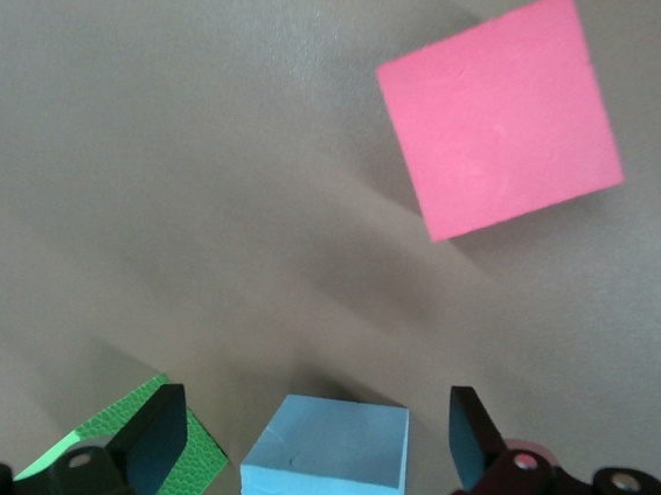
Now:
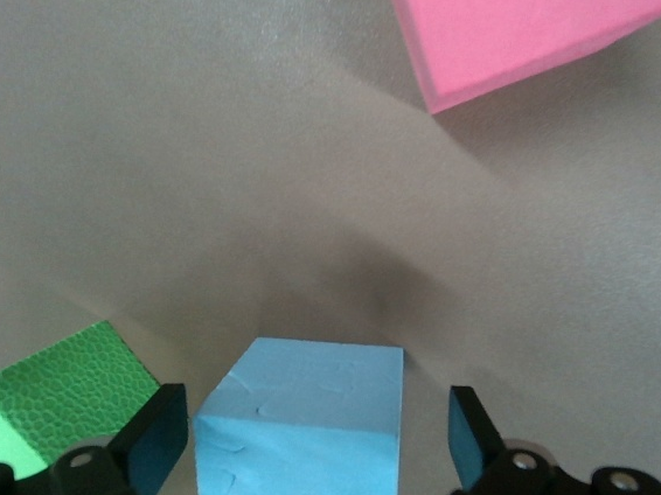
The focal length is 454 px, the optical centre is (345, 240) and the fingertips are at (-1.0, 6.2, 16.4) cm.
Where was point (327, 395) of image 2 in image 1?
[345, 450]
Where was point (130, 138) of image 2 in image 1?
[190, 228]
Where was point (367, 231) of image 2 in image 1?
[381, 312]
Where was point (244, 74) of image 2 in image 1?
[285, 184]
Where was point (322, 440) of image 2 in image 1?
[341, 489]
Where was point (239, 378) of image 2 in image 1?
[275, 433]
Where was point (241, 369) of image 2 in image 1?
[276, 424]
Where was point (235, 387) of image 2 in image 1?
[272, 440]
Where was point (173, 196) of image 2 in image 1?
[223, 276]
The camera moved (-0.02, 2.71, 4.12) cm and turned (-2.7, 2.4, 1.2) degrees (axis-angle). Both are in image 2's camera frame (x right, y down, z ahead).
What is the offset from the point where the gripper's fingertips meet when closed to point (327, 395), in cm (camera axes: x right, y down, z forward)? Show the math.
Same point in image 1: (345, 450)
Lens distortion: small
Corrected for the turn = (345, 450) rotated by (2.7, -2.4, -1.2) degrees = (330, 425)
Parallax in y = 425 - 395 = 30 px
Pixels from centre = 425 - 240 = 185 px
Depth = (focal length · move down - pixels from centre · move ahead) / parallax = (454 · 2.71 - 185 · 4.12) / 30 = (1230.34 - 762.2) / 30 = 468.14 / 30 = 15.6 cm
Right of the camera = (x - centre x) · depth / focal length = (327 - 345) · 15.6 / 454 = -0.6 cm
Down from the camera = (y - centre y) · depth / focal length = (395 - 240) · 15.6 / 454 = 5.3 cm
Offset = (right, down, depth) - fingertips = (-0.6, 5.3, 15.6) - (-1.0, 6.2, 16.4) = (0.4, -0.9, -0.8) cm
Is that point where the fingertips would close? yes
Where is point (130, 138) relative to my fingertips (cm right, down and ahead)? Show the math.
Same point in image 1: (190, 228)
Lens distortion: small
Corrected for the turn = (190, 228) rotated by (2.7, -2.4, -1.2) degrees = (168, 210)
Parallax in y = 210 - 138 = 72 px
Pixels from centre = 210 - 240 = -30 px
Depth = (focal length · move down - pixels from centre · move ahead) / parallax = (454 · 2.71 - (-30) · 4.12) / 72 = (1230.34 - (-123.6)) / 72 = 1353.94 / 72 = 18.8 cm
Right of the camera = (x - centre x) · depth / focal length = (130 - 345) · 18.8 / 454 = -8.9 cm
Down from the camera = (y - centre y) · depth / focal length = (138 - 240) · 18.8 / 454 = -4.2 cm
Offset = (right, down, depth) - fingertips = (-8.9, -4.2, 18.8) - (-1.0, 6.2, 16.4) = (-7.9, -10.4, 2.4) cm
Is that point where the fingertips would close? no
